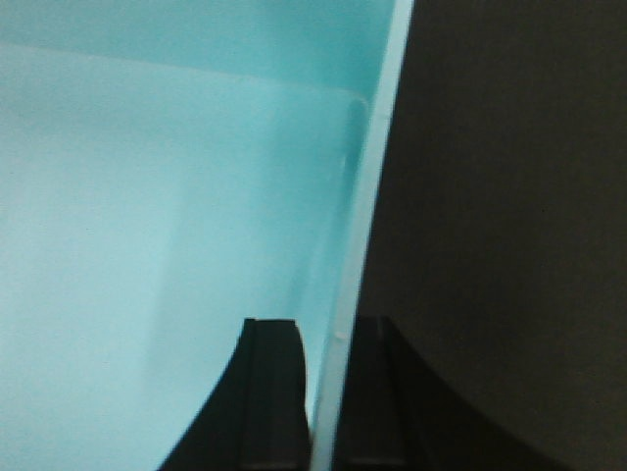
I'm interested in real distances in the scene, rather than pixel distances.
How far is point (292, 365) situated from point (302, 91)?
0.145 meters

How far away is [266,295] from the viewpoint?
0.641ft

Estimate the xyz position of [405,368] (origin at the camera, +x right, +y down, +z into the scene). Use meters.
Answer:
(0.018, 0.028, 0.090)

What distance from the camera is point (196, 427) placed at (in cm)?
7.5

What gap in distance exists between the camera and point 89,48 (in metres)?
0.211

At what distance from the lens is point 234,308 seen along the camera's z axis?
0.641ft

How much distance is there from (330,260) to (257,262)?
3.1 cm

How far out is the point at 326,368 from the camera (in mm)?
89

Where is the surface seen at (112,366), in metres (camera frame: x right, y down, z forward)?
(-0.079, 0.058, 0.193)

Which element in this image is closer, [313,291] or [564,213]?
[313,291]

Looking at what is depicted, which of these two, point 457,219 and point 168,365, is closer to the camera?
point 168,365

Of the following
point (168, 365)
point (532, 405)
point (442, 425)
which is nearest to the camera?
point (442, 425)

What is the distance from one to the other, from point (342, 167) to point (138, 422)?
0.132m

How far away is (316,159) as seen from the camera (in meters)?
0.208

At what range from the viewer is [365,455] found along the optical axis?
2.92 inches

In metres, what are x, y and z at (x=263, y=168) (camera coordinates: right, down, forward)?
(-0.020, -0.022, 0.204)

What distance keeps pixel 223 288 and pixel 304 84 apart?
0.307 feet

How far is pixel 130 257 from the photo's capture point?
19.9 centimetres

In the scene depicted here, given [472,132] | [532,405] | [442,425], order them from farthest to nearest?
[472,132] → [532,405] → [442,425]

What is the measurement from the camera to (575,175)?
32.0 cm

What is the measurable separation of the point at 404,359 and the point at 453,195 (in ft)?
0.695

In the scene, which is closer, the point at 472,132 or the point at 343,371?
the point at 343,371

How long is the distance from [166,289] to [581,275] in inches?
9.91
